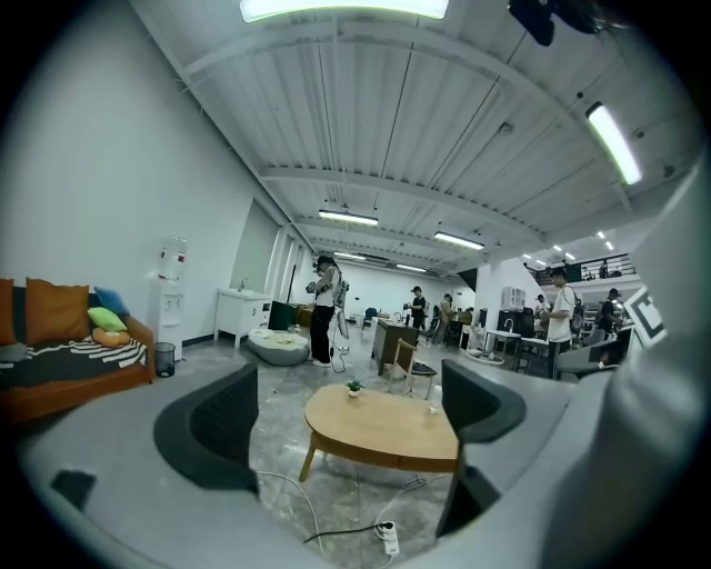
camera range to the table @ (379, 430) (feet): 2
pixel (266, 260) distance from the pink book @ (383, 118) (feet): Not in view
camera depth of pixel (286, 179) (feet): 8
nearer the camera, pixel (430, 288) or pixel (334, 177): pixel (334, 177)
